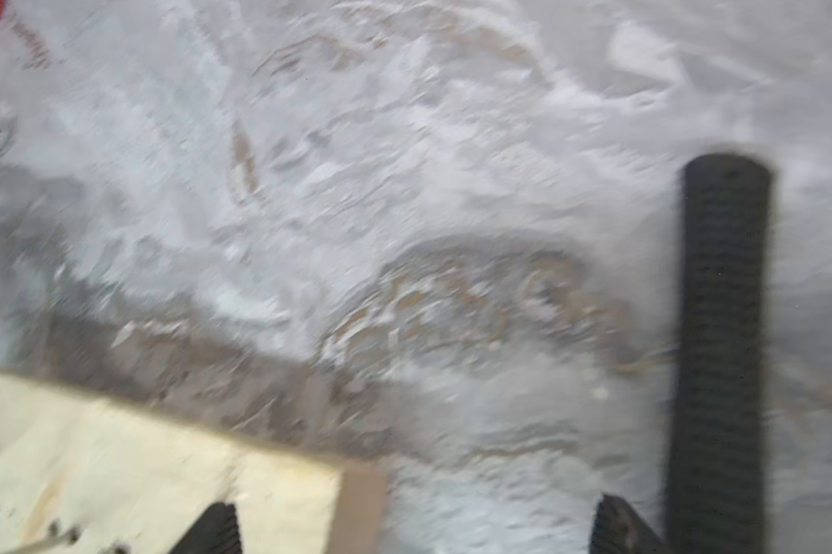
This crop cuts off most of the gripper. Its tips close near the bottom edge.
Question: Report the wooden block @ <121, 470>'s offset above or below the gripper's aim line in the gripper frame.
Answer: down by 5.9 cm

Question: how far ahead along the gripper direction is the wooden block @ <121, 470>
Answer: approximately 6.2 cm

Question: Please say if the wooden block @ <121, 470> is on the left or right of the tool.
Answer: left

